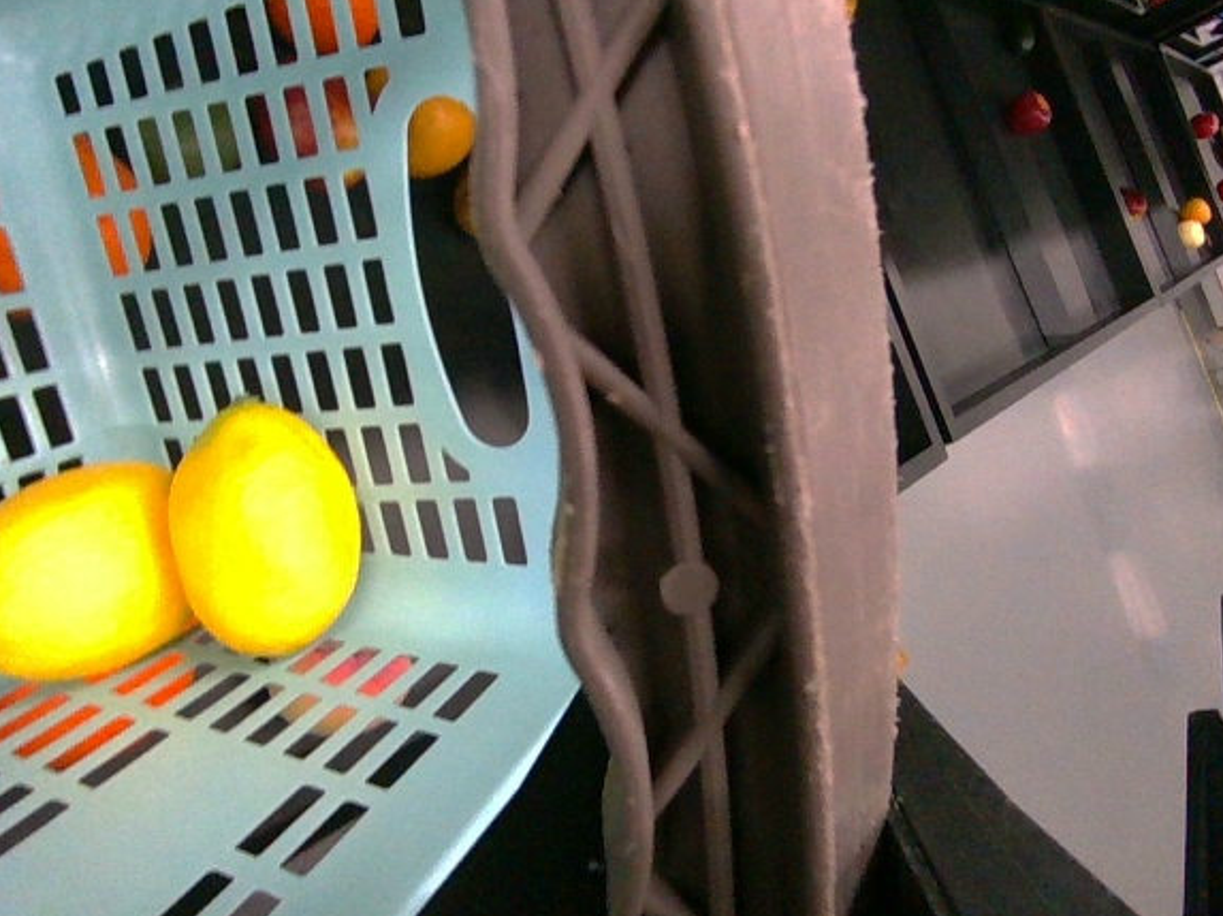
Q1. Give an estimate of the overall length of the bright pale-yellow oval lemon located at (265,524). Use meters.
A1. Looks like 0.080m.

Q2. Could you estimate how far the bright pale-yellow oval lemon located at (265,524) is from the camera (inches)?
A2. I'd say 10.3in.

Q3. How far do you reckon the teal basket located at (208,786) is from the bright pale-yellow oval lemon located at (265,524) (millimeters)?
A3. Best guess: 76mm.

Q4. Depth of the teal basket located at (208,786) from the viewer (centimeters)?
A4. About 23.6cm from the camera.

